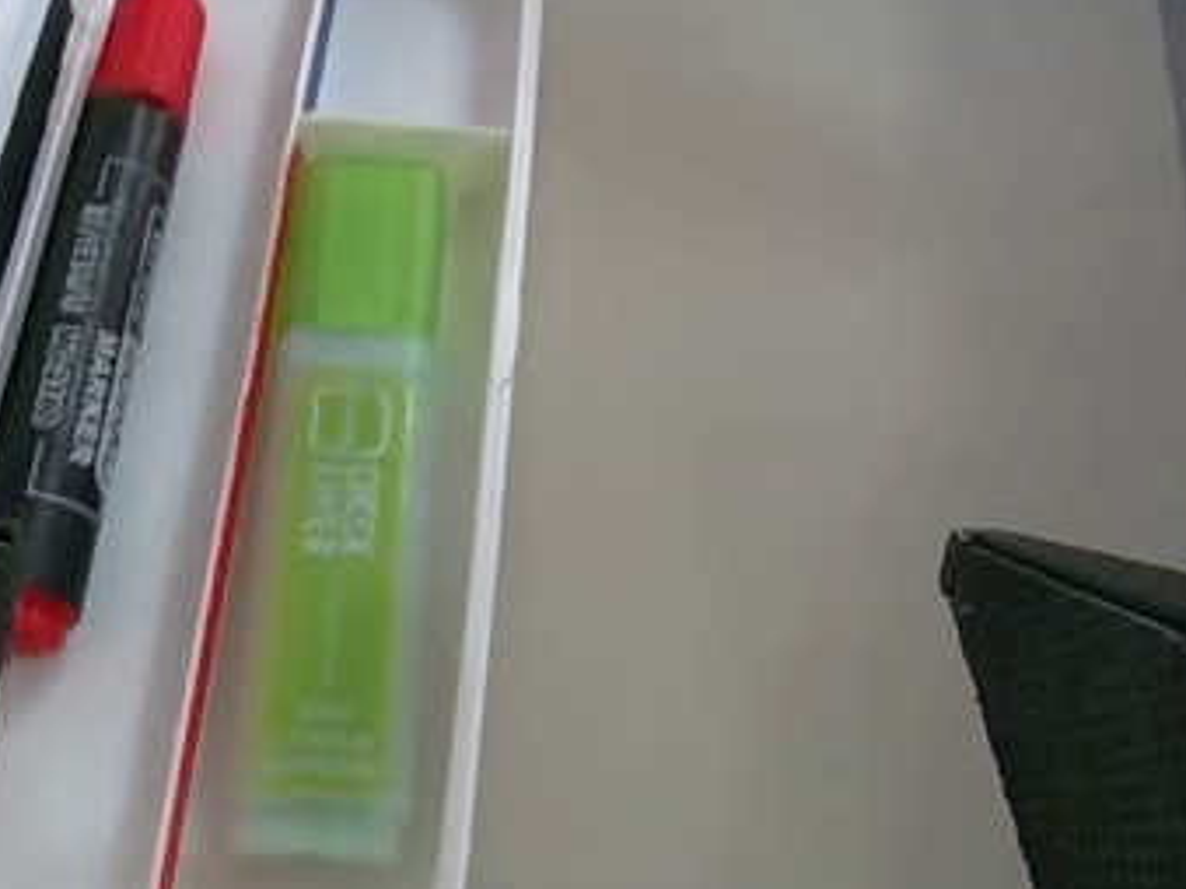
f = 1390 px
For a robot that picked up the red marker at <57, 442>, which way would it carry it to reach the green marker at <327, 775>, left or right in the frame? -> right
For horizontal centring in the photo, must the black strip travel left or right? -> right
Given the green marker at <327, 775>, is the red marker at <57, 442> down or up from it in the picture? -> up
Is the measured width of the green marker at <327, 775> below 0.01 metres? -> no
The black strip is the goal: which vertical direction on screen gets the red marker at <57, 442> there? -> up
